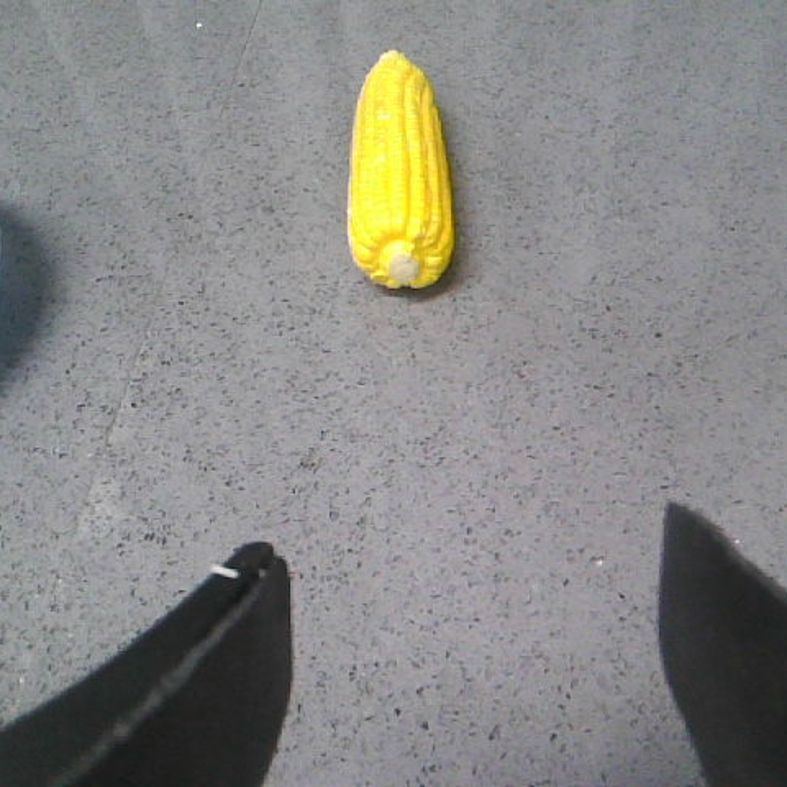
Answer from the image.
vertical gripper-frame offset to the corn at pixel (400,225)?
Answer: Up by 0.7 cm.
